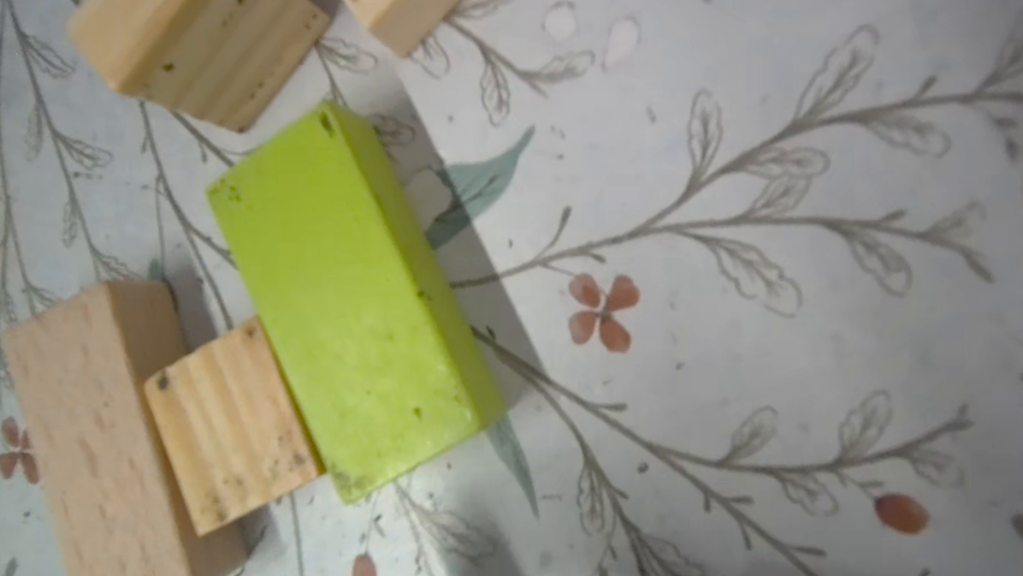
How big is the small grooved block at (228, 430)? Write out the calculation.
True span ~ 3.0 cm
Edge pixels: (194, 350), (262, 506)
Span in the image = sqrt((262 - 194)**2 + (506 - 350)**2) = 170 px
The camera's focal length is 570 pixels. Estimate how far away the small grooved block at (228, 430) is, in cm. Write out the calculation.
Distance = focal length * true span / span in the image = 570 * 3.0 / 170 = 10.1 cm
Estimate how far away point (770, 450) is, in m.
0.098
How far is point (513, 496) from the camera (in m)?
0.109
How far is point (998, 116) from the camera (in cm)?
9.1
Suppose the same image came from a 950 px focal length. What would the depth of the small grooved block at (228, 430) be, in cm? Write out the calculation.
Distance = focal length * true span / span in the image = 950 * 3.0 / 170 = 16.8 cm
